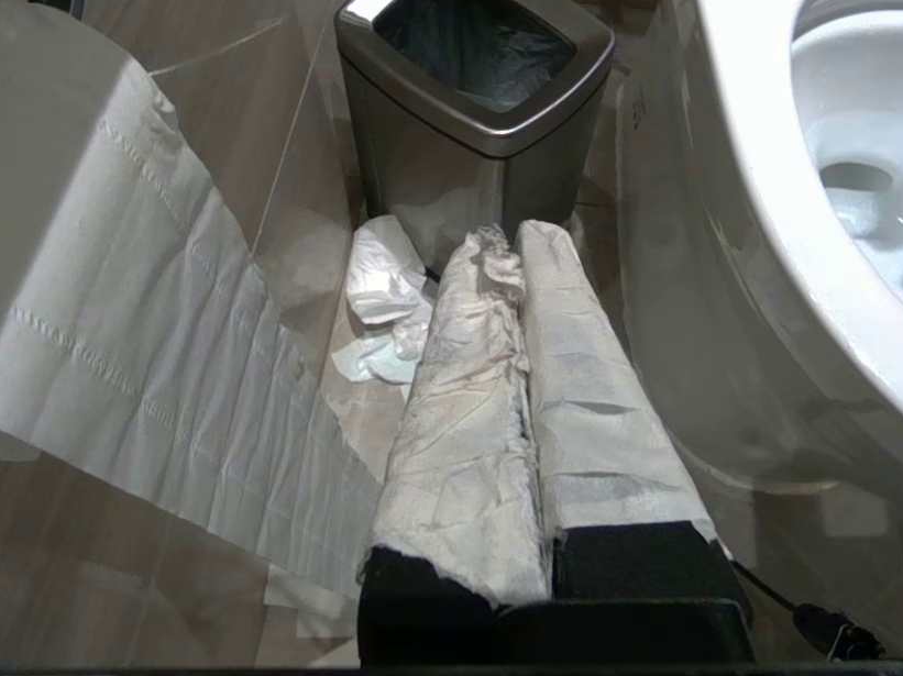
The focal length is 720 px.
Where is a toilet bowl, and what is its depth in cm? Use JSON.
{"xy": [881, 98], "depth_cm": 59.3}
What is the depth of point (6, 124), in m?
0.166
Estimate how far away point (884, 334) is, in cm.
35.5
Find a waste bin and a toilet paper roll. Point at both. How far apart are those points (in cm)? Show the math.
Waste bin: at (475, 52), depth ≈ 72.8 cm
Toilet paper roll: at (21, 294), depth ≈ 15.7 cm
Gap across the image ≈ 27.1 cm
Depth gap = 72.8 − 15.7 = 57.1 cm
Total distance = √(gap across the image² + depth gap²) = √(27.1² + 57.1²) = 63.2 cm
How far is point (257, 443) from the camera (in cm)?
31.4
